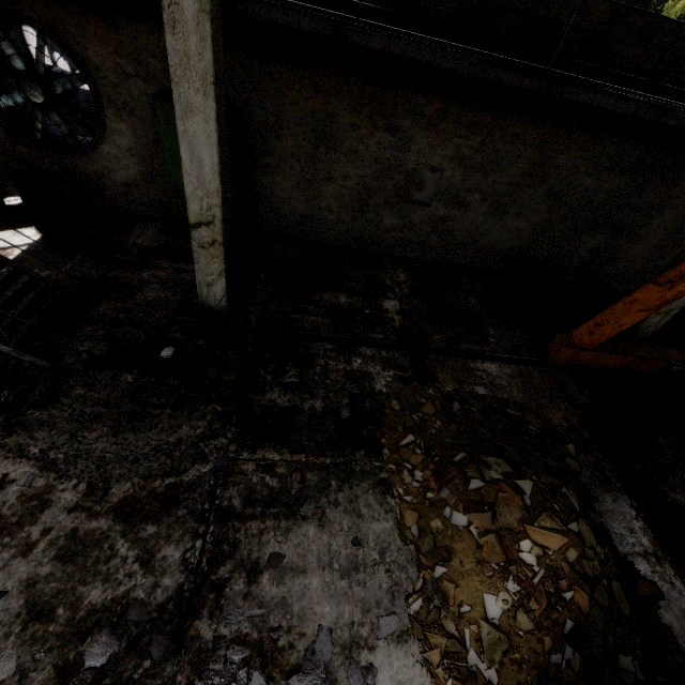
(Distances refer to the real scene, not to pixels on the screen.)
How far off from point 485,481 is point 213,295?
4.81 meters

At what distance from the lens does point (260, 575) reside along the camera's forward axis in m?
3.39

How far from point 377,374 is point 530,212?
18.7 feet

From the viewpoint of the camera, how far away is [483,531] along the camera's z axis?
3.68 meters

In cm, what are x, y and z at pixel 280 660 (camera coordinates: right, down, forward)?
(-54, 277, 298)

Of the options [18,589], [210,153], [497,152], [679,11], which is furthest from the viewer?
[679,11]

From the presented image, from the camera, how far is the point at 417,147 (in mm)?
6934

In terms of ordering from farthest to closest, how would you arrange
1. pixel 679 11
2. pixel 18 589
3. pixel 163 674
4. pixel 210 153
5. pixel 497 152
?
pixel 679 11
pixel 497 152
pixel 210 153
pixel 18 589
pixel 163 674

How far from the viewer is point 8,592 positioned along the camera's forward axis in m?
2.96

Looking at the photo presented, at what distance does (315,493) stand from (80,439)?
2.80m

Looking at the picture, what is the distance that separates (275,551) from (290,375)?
2383mm

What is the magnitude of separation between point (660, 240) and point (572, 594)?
9224mm

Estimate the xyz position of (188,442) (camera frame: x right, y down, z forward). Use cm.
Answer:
(-188, 123, 420)

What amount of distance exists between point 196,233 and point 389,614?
204 inches

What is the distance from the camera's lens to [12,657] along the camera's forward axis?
2.70 meters

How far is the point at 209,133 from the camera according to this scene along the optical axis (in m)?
4.05

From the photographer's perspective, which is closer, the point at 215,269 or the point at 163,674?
the point at 163,674

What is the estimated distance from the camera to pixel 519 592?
3.34 meters

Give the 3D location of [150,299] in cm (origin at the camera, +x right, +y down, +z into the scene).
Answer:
(-328, -74, 585)

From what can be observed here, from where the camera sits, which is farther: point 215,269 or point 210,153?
point 215,269

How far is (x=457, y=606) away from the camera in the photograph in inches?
135

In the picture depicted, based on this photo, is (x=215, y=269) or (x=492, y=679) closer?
(x=492, y=679)

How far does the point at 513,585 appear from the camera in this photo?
3369mm
